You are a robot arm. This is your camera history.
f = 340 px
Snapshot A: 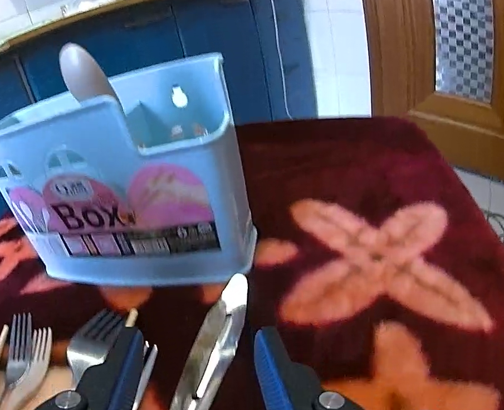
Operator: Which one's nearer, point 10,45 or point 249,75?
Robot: Point 10,45
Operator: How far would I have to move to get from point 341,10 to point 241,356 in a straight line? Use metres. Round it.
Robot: Roughly 1.52 m
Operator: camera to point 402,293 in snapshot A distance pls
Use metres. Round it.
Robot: Roughly 0.20 m
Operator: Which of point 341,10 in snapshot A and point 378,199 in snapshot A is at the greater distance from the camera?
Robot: Point 341,10 in snapshot A
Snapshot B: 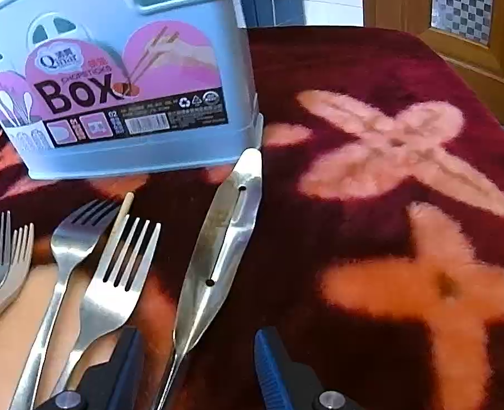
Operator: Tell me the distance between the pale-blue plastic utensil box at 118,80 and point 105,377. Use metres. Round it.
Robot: Roughly 0.15 m
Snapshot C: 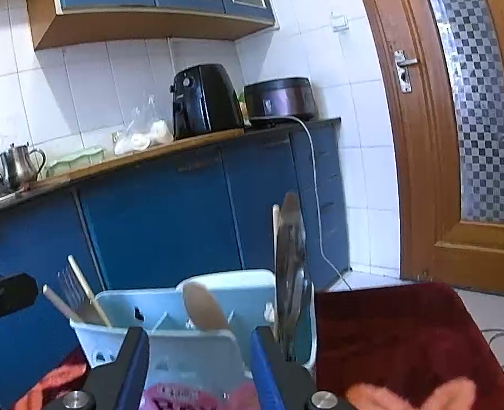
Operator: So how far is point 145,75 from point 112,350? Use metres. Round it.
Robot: Roughly 1.39 m
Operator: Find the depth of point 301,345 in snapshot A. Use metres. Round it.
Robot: Roughly 0.18 m
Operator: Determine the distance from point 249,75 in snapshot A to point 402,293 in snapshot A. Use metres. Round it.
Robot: Roughly 1.13 m
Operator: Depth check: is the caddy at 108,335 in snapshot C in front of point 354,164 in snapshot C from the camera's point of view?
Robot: Yes
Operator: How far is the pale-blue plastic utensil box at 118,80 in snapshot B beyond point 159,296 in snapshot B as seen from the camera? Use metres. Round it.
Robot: Roughly 0.03 m
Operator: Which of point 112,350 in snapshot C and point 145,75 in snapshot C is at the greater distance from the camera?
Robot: Point 145,75 in snapshot C
